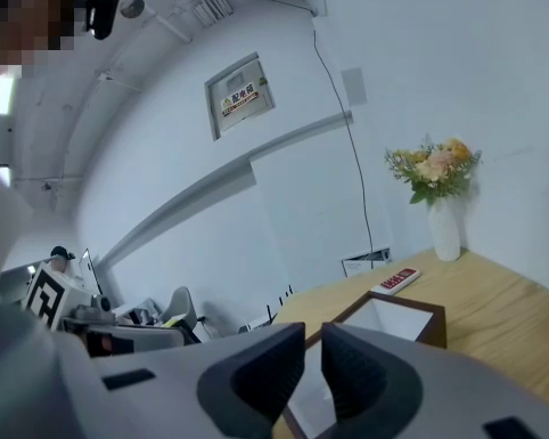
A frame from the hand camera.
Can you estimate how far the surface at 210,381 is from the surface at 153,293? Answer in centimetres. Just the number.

241.5

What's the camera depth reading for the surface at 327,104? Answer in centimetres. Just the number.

85.1

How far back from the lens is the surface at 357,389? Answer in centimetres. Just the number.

5.2

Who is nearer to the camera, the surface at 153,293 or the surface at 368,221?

surface at 368,221

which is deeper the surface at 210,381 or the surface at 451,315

surface at 451,315

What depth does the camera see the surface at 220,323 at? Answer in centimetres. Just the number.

142.9

